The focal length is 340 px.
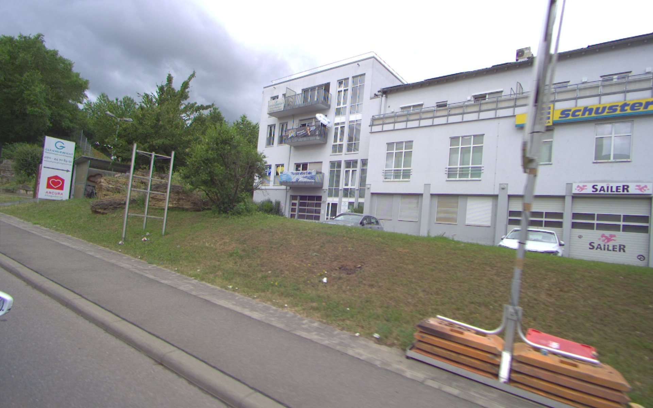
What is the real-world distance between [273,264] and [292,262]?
0.39 metres

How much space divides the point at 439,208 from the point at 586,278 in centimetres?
1917

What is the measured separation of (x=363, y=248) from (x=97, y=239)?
6806mm

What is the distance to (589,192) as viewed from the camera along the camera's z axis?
18.4 m

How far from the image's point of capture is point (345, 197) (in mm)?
34051

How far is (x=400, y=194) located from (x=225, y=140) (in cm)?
1836

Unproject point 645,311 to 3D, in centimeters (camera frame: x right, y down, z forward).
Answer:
(433, 129, 458)

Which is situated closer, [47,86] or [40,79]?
[40,79]

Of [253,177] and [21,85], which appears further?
[21,85]

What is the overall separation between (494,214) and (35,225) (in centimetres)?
2278

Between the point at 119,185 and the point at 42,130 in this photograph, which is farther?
the point at 42,130

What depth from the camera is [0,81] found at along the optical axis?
103ft

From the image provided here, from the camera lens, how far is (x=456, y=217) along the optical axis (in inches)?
917

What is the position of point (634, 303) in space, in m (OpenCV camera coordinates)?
(4.33, 1.22, 4.74)

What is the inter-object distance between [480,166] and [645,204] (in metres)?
8.43

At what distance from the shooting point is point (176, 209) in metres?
11.2

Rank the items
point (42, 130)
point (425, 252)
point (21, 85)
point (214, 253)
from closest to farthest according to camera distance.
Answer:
point (425, 252) → point (214, 253) → point (21, 85) → point (42, 130)

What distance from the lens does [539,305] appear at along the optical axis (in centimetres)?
487

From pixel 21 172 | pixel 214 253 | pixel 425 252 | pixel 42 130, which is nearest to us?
pixel 425 252

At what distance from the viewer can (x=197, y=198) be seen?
11.4 meters

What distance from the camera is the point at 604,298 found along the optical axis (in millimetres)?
4913

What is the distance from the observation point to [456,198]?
23410mm

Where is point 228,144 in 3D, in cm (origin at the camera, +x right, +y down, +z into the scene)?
(-297, -196, 995)
